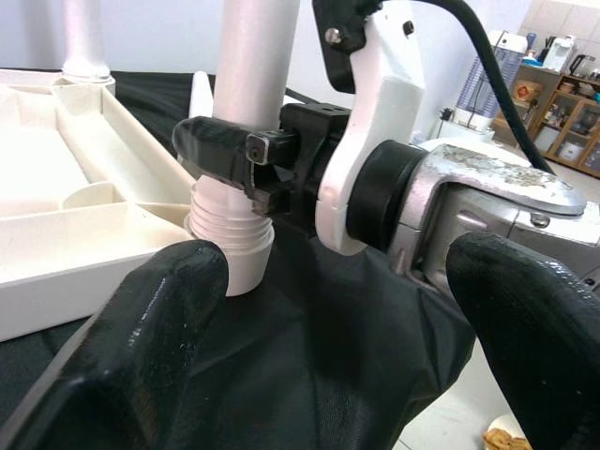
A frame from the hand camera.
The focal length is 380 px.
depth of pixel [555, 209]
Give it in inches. 4.7 inches
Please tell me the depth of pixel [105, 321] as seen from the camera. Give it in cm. 6.1 centimeters
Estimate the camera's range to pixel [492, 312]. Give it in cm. 7.8 centimeters
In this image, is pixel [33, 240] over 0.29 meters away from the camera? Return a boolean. false
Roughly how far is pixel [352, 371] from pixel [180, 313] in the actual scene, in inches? 5.2 inches
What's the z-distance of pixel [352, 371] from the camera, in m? 0.183 meters
